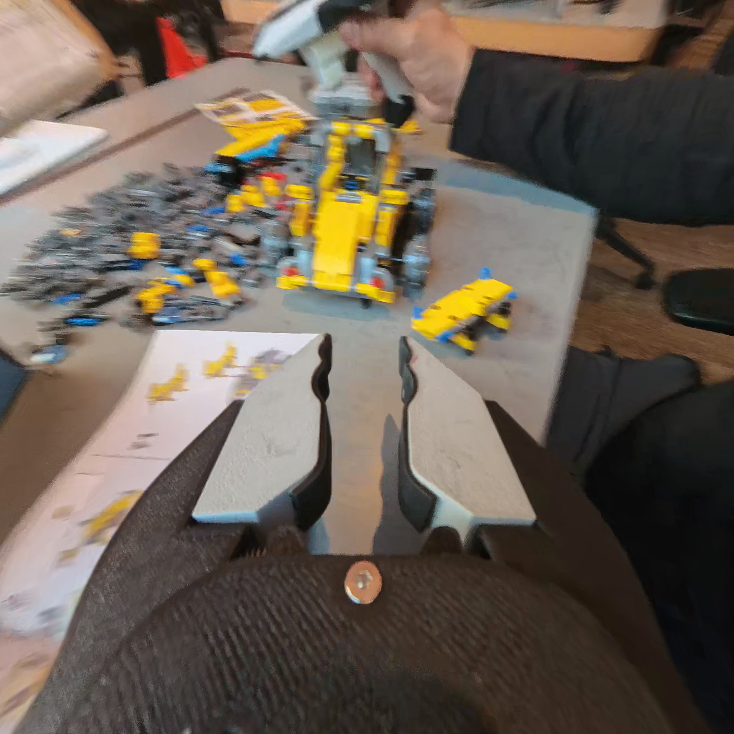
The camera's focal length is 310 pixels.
(1) Camera distance of the point at 238,433? Answer in m. Return JSON.
Solution: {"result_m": 0.082}
(2) How far into the scene is the half-built vehicle located at 345,222, counting from the camera? Answer in m. Return JSON.
Solution: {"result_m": 0.225}
(3) What distance is the point at 234,310 from the camera at? Answer in m. Return JSON.
Solution: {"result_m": 0.248}
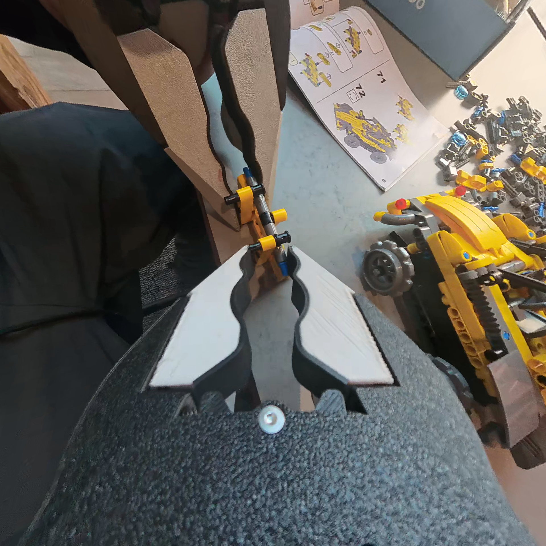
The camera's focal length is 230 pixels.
(4) Camera distance of the point at 343,401? Answer in m. Return JSON.
Solution: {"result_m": 0.058}
(5) How far into the scene is the open instruction booklet located at 369,97, counting from the camera? Answer in m. Return JSON.
Solution: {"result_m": 0.227}
(6) What distance is the dark box located at 443,32 from the camera at? Answer in m. Return JSON.
Solution: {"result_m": 0.251}
